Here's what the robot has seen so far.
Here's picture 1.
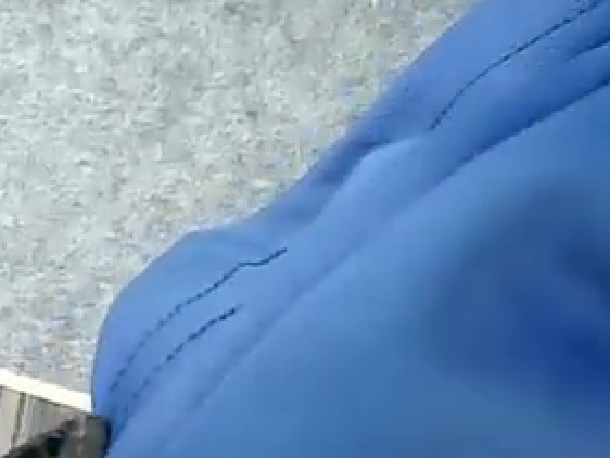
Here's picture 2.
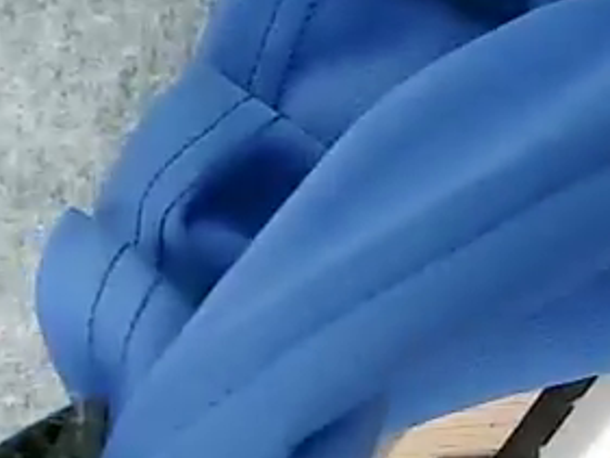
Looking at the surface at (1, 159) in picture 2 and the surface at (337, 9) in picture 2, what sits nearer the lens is the surface at (337, 9) in picture 2.
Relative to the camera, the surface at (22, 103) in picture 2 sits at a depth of 20 cm.
